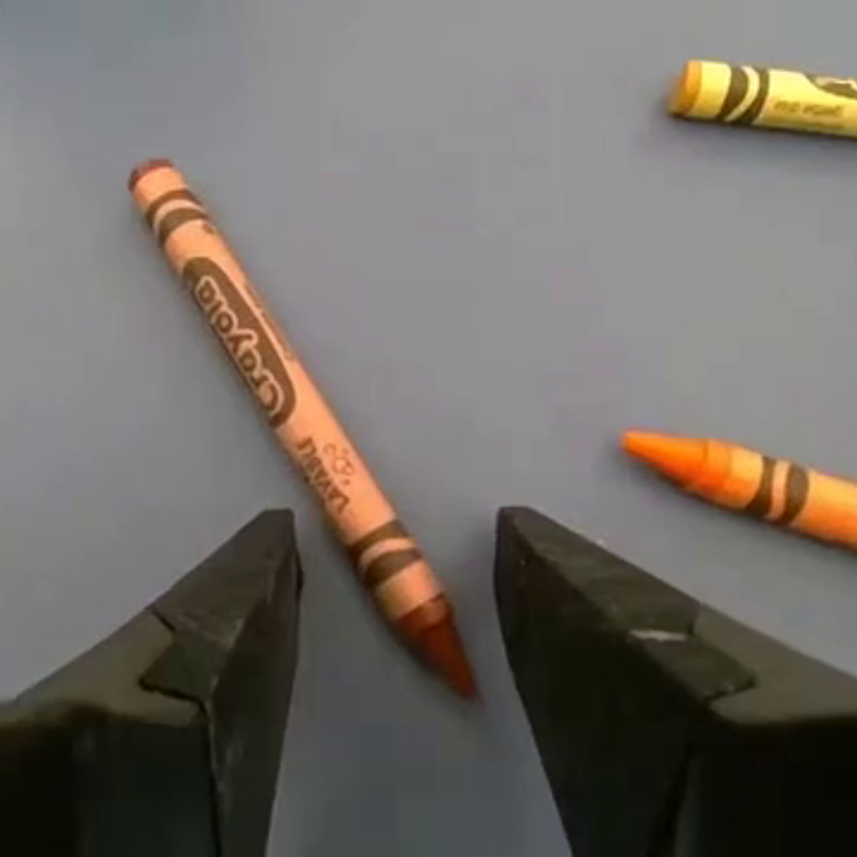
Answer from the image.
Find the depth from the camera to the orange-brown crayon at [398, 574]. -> 3.7 in.
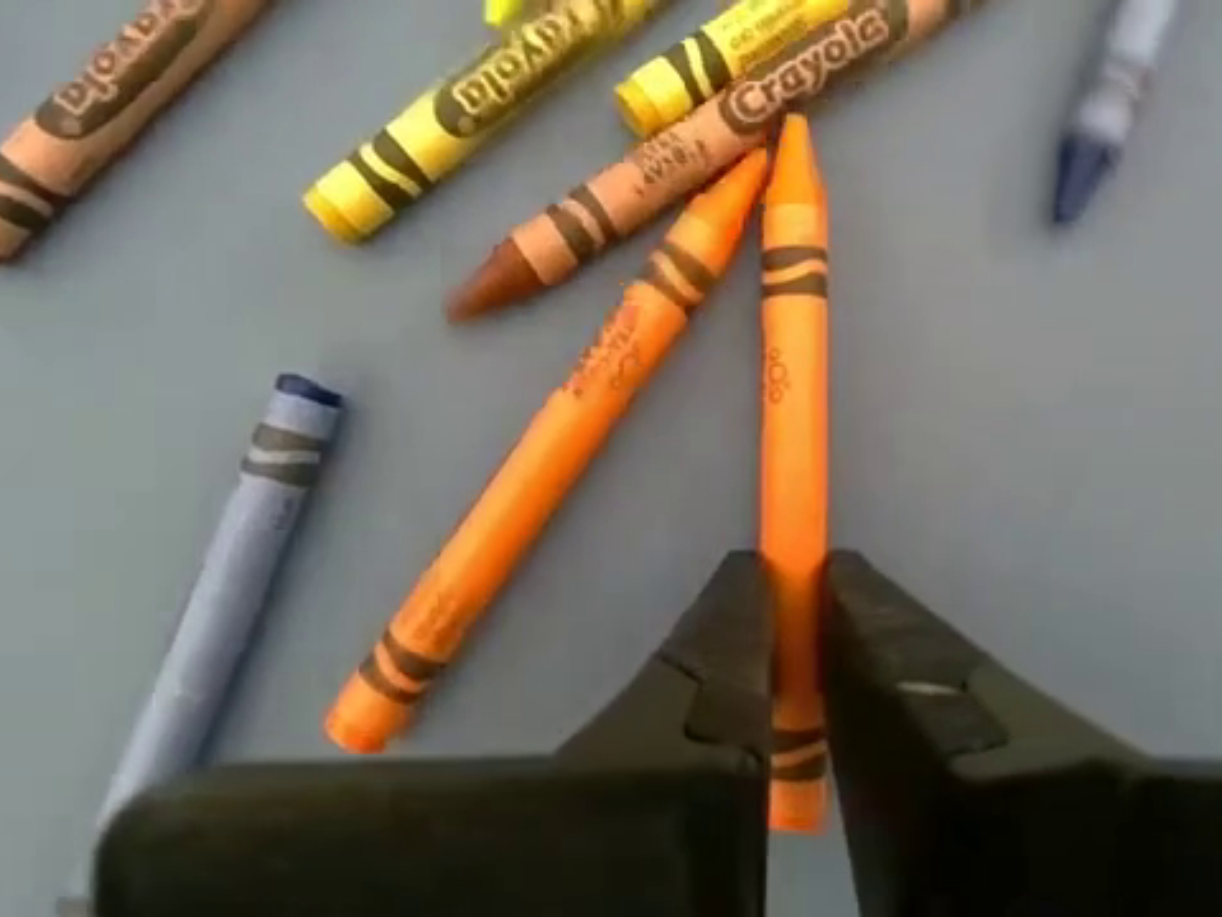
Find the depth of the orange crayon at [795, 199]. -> 4.2 in.
